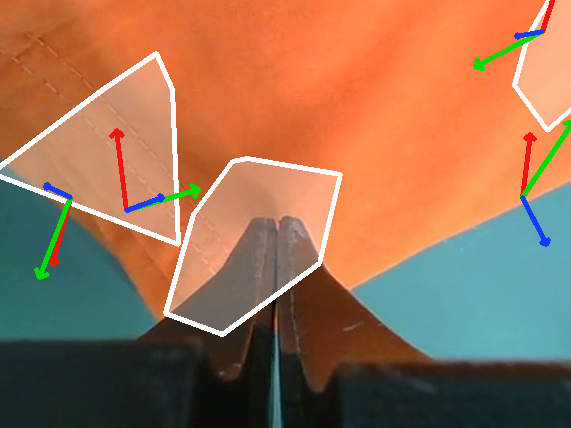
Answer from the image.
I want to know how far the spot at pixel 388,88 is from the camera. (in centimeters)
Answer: 14.4 centimetres
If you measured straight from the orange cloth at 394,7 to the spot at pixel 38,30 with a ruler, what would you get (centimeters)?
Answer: 7.4 centimetres
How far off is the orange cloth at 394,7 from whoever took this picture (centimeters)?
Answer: 13.3 centimetres
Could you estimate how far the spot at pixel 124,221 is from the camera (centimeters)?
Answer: 15.6 centimetres
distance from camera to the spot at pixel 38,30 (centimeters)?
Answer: 12.2 centimetres
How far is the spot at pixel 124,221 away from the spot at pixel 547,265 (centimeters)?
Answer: 13.4 centimetres
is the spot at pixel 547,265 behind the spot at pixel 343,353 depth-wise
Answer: Yes
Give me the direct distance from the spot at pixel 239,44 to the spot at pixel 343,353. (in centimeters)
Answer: 7.8 centimetres
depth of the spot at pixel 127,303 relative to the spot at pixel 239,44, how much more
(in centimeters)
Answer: 5.5 centimetres
